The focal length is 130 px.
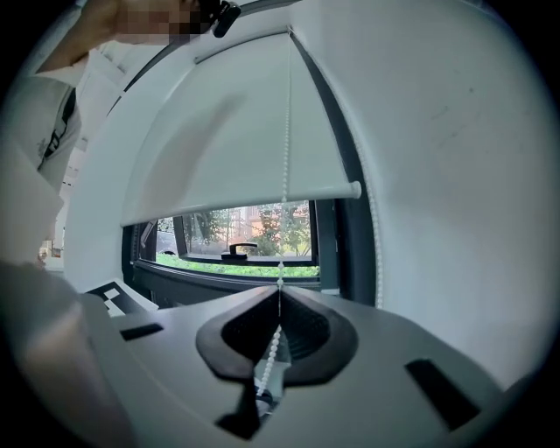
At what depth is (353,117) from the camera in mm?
176

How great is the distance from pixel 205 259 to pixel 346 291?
0.574m

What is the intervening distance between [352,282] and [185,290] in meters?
0.380

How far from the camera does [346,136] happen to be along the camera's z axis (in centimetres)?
20.6

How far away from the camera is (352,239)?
7.18 inches

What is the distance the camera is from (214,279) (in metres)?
0.256

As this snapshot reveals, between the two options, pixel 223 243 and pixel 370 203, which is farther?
pixel 223 243

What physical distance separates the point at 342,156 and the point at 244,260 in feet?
1.549

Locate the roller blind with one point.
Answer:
[235, 131]

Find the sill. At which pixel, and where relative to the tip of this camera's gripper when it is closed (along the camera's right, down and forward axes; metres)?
(210, 278), offset (-0.150, 0.074, 0.153)

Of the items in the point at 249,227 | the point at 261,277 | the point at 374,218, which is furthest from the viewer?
the point at 249,227

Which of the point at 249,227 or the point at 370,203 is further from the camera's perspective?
the point at 249,227

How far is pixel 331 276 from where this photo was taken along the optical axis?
20.7 centimetres

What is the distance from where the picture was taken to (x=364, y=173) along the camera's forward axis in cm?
18.5

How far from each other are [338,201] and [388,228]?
0.347 feet

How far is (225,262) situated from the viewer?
515 millimetres

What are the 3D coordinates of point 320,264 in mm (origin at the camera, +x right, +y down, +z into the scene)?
(68, 74, 215)

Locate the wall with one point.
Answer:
[454,174]

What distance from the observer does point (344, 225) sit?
206 millimetres

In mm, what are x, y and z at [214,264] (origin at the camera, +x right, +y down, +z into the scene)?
(-294, 192, 536)
